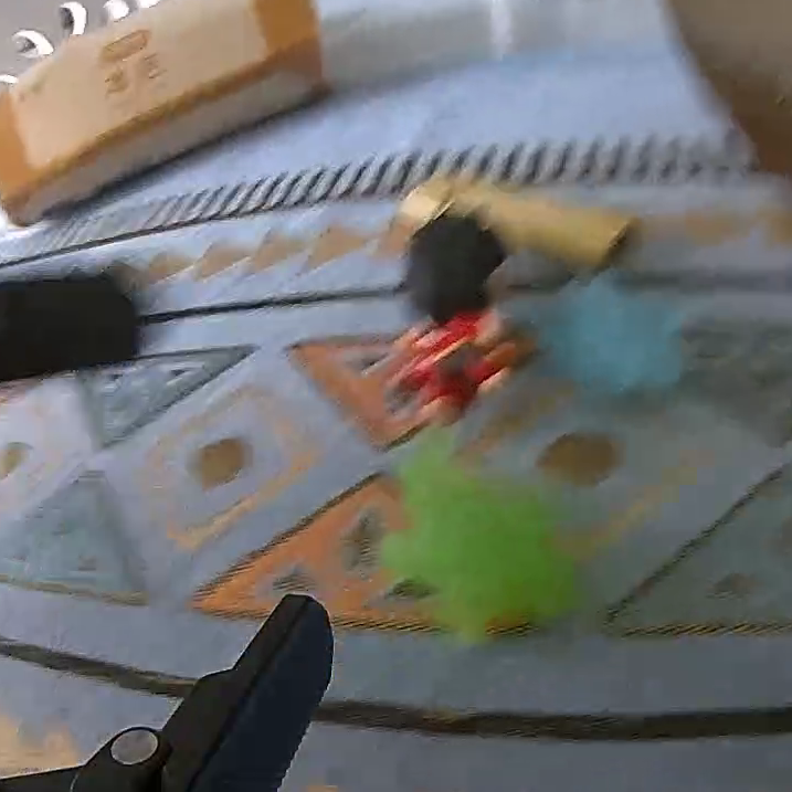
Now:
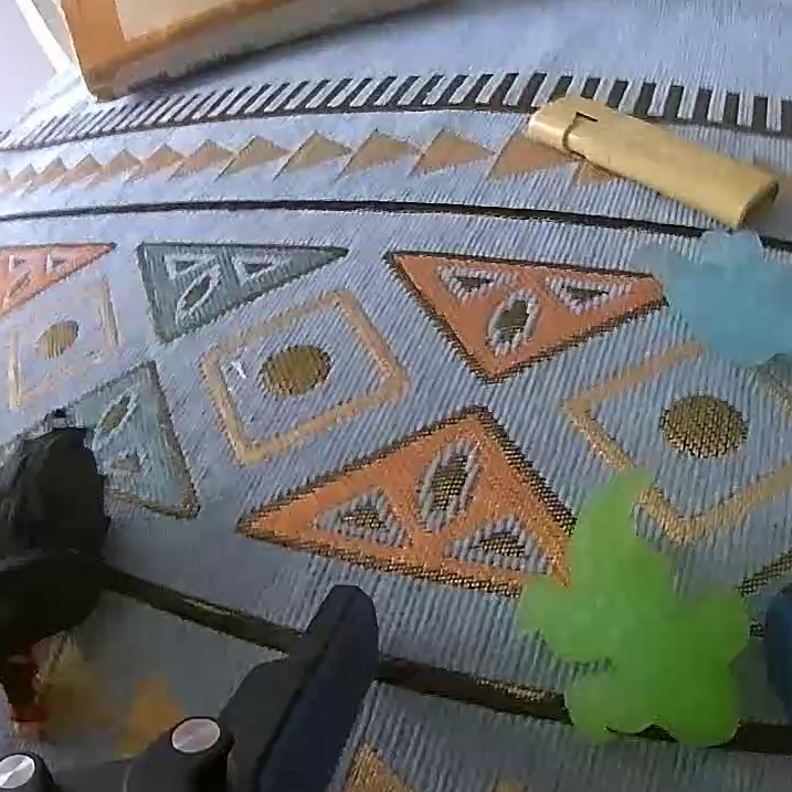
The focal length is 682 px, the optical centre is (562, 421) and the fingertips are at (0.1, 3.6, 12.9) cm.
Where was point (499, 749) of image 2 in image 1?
[434, 767]
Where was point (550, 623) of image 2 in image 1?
[464, 650]
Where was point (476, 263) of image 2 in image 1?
[367, 342]
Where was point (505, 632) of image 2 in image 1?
[425, 663]
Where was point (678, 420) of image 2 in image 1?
[558, 455]
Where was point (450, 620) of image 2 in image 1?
[375, 659]
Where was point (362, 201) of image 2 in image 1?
[264, 299]
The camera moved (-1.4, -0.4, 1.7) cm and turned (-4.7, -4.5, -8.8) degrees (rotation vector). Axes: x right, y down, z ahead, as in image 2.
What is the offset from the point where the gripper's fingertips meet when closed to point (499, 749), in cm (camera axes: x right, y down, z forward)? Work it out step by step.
Match in image 1: (434, 767)
Lens distortion: too large to triangulate
Estimated depth ≈ 11.1 cm
Right of the camera ≈ -1.1 cm
Down from the camera ≈ 5.8 cm
From the fingertips = (right, down, depth) - fingertips = (-1.1, 5.8, 11.1) - (0.1, 3.6, 12.9) = (-1.2, 2.2, -1.8) cm
Between the fingers? maybe
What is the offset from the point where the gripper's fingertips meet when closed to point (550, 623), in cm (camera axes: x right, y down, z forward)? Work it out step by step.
Match in image 1: (464, 650)
Lens distortion: too large to triangulate
Estimated depth ≈ 11.5 cm
Right of the camera = (x - centre x) * depth / focal length = (550 - 562) * 11.5 / 682 = -0.2 cm
Down from the camera = (y - centre y) * depth / focal length = (623 - 421) * 11.5 / 682 = 3.4 cm
From the fingertips = (right, down, depth) - fingertips = (-0.2, 3.4, 11.5) - (0.1, 3.6, 12.9) = (-0.3, -0.2, -1.4) cm
Between the fingers? yes
